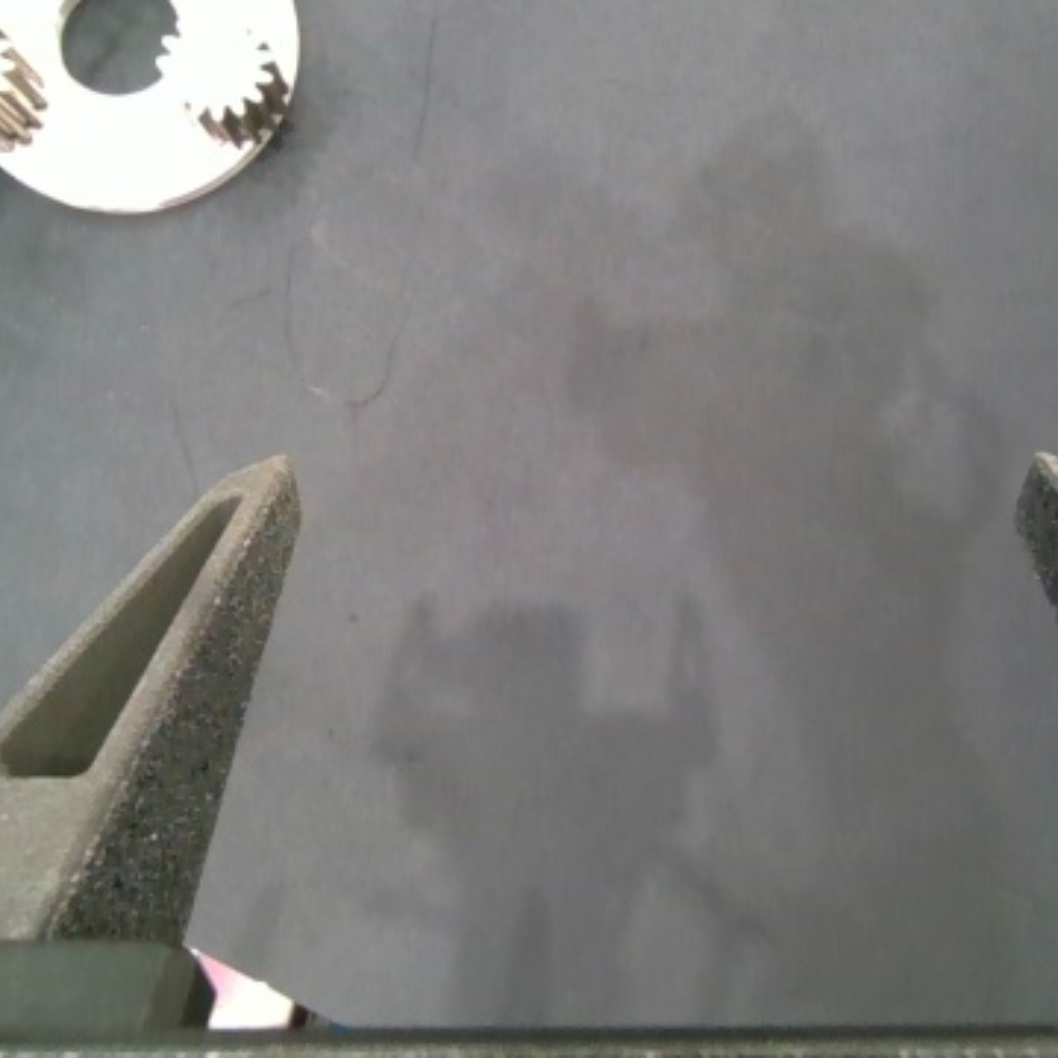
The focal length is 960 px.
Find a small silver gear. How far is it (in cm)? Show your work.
Pixel: (221, 72)
Endpoints: (186, 102), (269, 53)
Apparent span = sqrt((269 - 186)**2 + (102 - 53)**2) = 96 px
Actual span ~ 3.6 cm
Depth = focal length * actual span / apparent span = 960 * 3.6 / 96 = 36.0 cm
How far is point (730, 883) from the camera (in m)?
0.381
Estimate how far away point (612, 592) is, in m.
0.384
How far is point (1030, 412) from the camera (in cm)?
39.6
